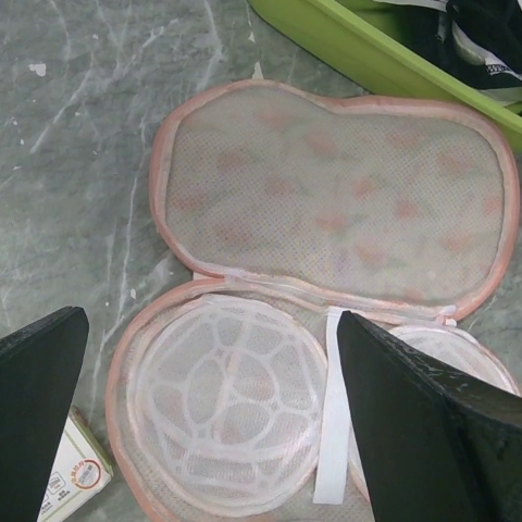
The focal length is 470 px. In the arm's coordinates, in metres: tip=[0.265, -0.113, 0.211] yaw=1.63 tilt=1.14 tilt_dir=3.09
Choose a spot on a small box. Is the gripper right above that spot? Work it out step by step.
Small box: at (83, 468)
Where the gripper would land: (161, 349)
Gap right in the image ~ -0.045 m
Gap up in the image ~ -0.073 m
Image right, in the arm's axes = (cos(yaw), sin(yaw)) = (cos(1.63), sin(1.63)) = (-0.059, 0.998)
Image up, in the arm's axes = (-sin(yaw), cos(yaw)) = (-0.998, -0.059)
Move = gap right * image right + gap up * image up = -0.045 * (-0.059, 0.998) + (-0.073) * (-0.998, -0.059) = (0.076, -0.041) m
Goal = tip + move = (0.265, -0.113) + (0.076, -0.041) = (0.341, -0.154) m
Length of the move = sqrt(0.076**2 + (-0.041)**2) = 0.086 m
Lined up (within 0.02 m)? 0.086 >= 0.02, so no
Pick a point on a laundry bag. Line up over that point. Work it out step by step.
Laundry bag: at (335, 203)
Where the gripper would land: (161, 349)
Gap right in the image ~ 0.143 m
Gap up in the image ~ 0.125 m
Image right, in the arm's axes = (cos(yaw), sin(yaw)) = (cos(1.63), sin(1.63)) = (-0.059, 0.998)
Image up, in the arm's axes = (-sin(yaw), cos(yaw)) = (-0.998, -0.059)
Move = gap right * image right + gap up * image up = 0.143 * (-0.059, 0.998) + 0.125 * (-0.998, -0.059) = (-0.133, 0.135) m
Goal = tip + move = (0.265, -0.113) + (-0.133, 0.135) = (0.132, 0.022) m
Length of the move = sqrt((-0.133)**2 + 0.135**2) = 0.190 m
Lined up already (within 0.02 m)? 0.190 >= 0.02, so no
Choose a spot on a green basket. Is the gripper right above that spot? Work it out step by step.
Green basket: at (345, 29)
Where the gripper would land: (161, 349)
Gap right in the image ~ 0.122 m
Gap up in the image ~ 0.236 m
Image right, in the arm's axes = (cos(yaw), sin(yaw)) = (cos(1.63), sin(1.63)) = (-0.059, 0.998)
Image up, in the arm's axes = (-sin(yaw), cos(yaw)) = (-0.998, -0.059)
Move = gap right * image right + gap up * image up = 0.122 * (-0.059, 0.998) + 0.236 * (-0.998, -0.059) = (-0.243, 0.108) m
Goal = tip + move = (0.265, -0.113) + (-0.243, 0.108) = (0.022, -0.005) m
Length of the move = sqrt((-0.243)**2 + 0.108**2) = 0.266 m
Lined up (within 0.02 m)? 0.266 >= 0.02, so no
